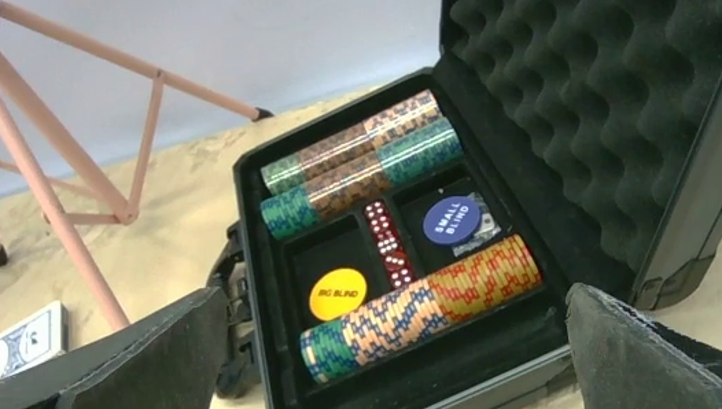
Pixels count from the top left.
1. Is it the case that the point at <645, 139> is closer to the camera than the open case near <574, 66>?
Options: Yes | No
Yes
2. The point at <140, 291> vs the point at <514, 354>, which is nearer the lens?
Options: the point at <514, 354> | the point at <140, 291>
the point at <514, 354>
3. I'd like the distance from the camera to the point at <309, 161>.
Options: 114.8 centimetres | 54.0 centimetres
54.0 centimetres
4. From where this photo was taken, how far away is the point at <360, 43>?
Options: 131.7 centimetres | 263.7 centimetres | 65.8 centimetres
65.8 centimetres
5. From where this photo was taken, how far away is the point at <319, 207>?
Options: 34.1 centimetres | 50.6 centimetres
50.6 centimetres
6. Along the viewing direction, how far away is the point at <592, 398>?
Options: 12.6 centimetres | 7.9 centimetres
12.6 centimetres
